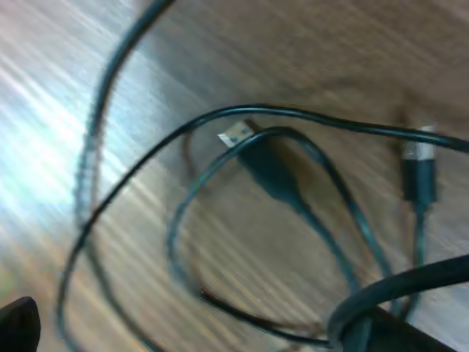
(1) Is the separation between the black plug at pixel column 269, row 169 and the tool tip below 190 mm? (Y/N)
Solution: Y
